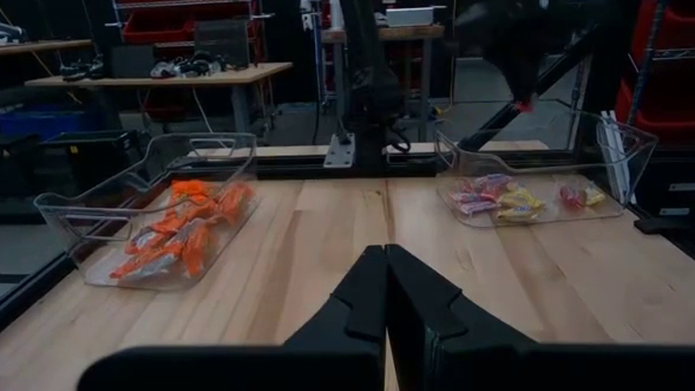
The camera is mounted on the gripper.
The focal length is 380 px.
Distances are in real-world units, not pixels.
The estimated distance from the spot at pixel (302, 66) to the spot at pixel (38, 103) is 2.1m.
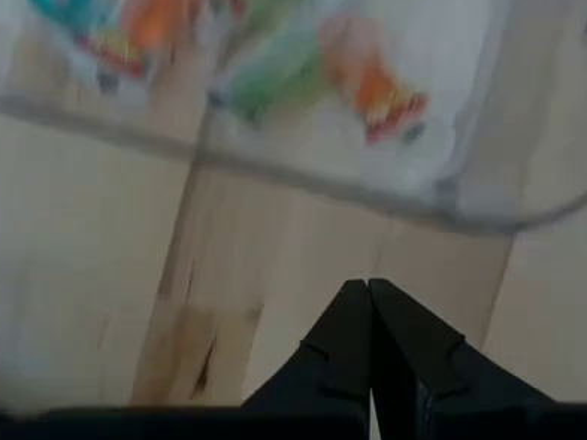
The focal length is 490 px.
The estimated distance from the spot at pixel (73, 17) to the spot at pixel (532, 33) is 0.2m.
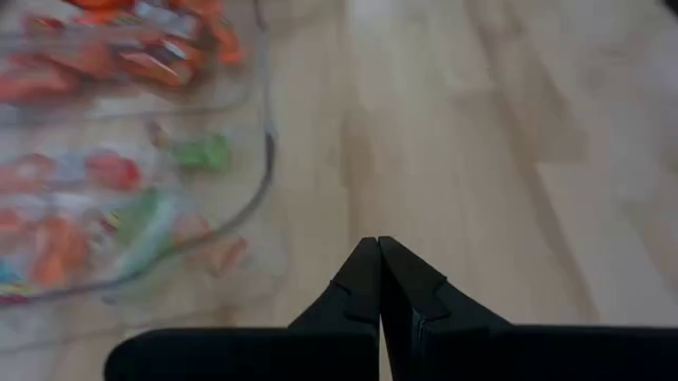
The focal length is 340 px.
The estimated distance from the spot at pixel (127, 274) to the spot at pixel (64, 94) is 0.2m.
